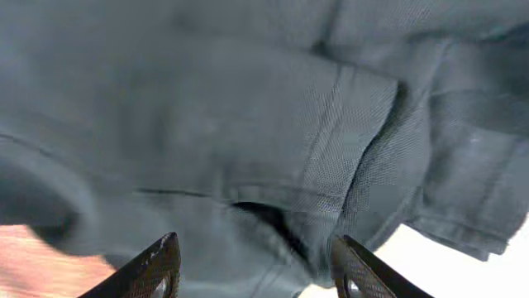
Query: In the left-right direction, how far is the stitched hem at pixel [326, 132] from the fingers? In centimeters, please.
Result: That's 3.1 cm to the right.
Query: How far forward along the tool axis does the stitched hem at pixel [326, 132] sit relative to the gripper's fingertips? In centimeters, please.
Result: About 4.9 cm.
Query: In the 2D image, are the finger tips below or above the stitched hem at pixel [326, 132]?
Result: In the 2D image, the finger tips are below the stitched hem at pixel [326, 132].
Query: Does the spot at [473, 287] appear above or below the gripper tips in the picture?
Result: The spot at [473, 287] appears below the gripper tips in the picture.
